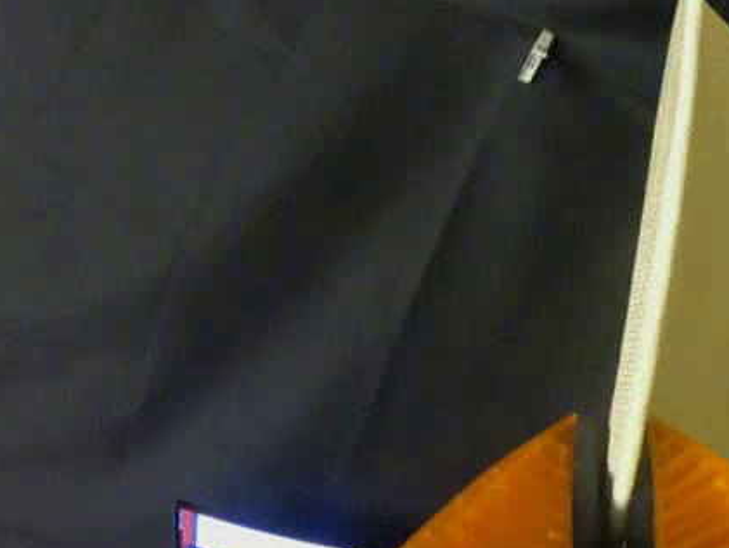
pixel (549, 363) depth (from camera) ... 95.4 cm
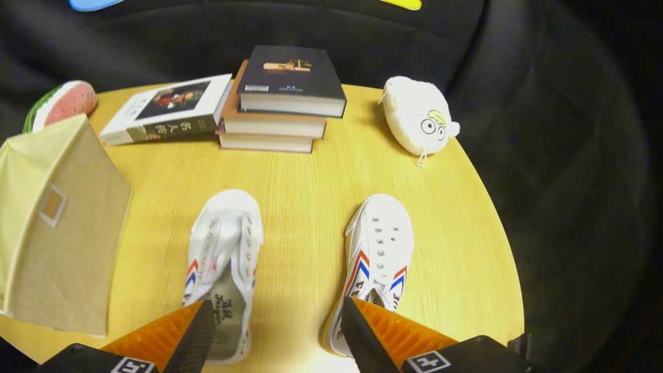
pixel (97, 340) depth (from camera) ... 16.6 cm
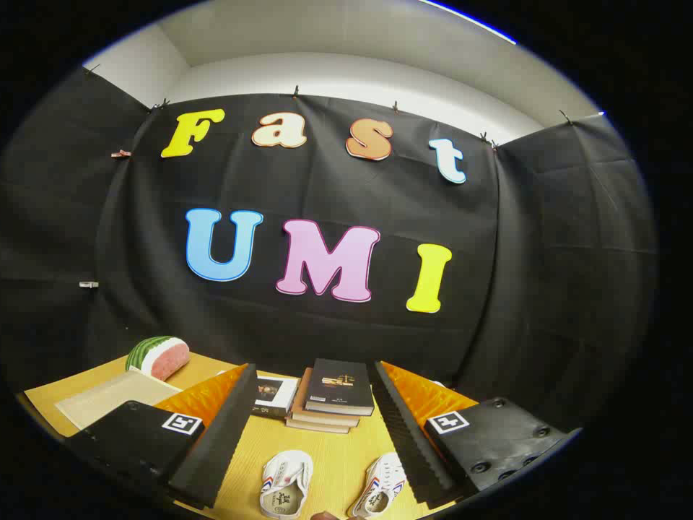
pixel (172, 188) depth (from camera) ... 80.4 cm
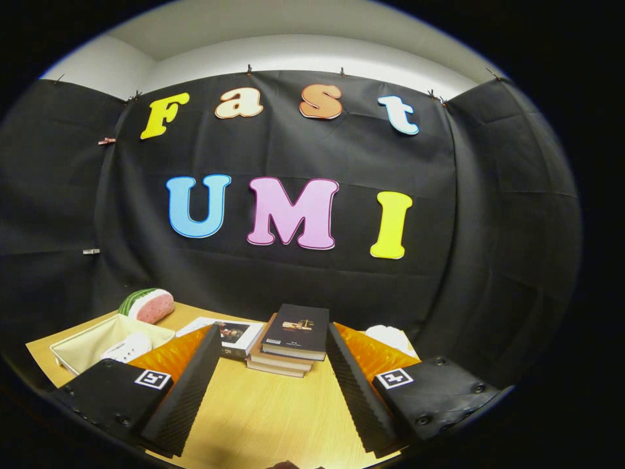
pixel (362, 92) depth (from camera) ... 82.5 cm
